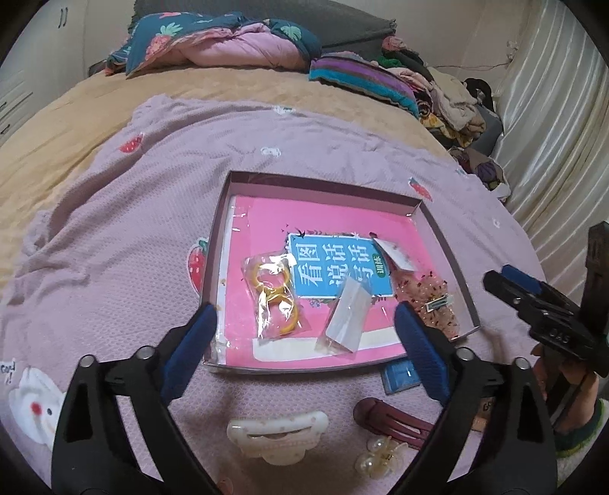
greater camera distance (pixel (137, 192), pixel (448, 265)): Pixel (448, 265).
pixel (386, 273) distance from viewpoint: 11 in.
distance camera to pixel (259, 293): 8 in.
